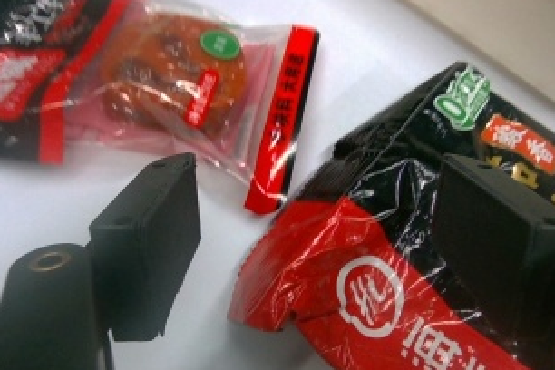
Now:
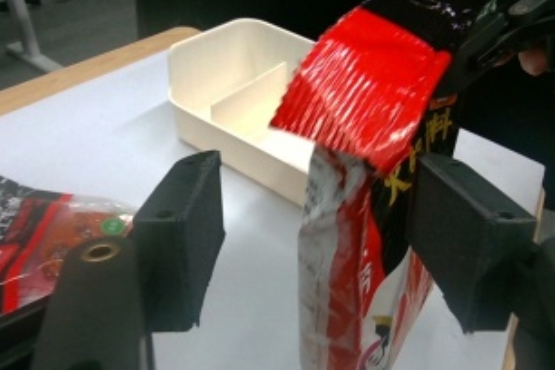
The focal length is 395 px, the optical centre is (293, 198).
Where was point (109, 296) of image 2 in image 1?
on the gripper
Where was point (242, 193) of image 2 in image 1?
[408, 33]
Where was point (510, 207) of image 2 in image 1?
on the gripper
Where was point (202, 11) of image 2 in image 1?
out of view
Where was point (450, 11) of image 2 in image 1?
moved
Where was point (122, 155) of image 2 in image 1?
out of view
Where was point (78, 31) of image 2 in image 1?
out of view
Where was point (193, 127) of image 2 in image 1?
out of view
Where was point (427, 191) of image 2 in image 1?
on the gripper
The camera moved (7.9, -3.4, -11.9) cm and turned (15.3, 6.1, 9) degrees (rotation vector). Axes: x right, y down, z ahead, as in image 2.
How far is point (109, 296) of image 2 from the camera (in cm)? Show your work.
Same point in image 1: it moves with the camera, so can't triangulate
Depth by eye ~ 6.3 cm
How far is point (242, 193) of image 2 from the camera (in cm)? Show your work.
Same point in image 1: (408, 33)
Lens distortion: small
Without the rotation = (408, 33) rotated by (-15.3, -6.1, -9) degrees = (340, 138)
Parallax in x = 340 - 242 = 98 px
Pixels from centre = 340 - 293 = 47 px
Depth = (focal length * move right - pixels from centre * move ahead) / parallax = (395 * 7.9 - 47 * (-11.9)) / 98 = (3120.5 - (-559.3)) / 98 = 3679.8 / 98 = 37.5 cm
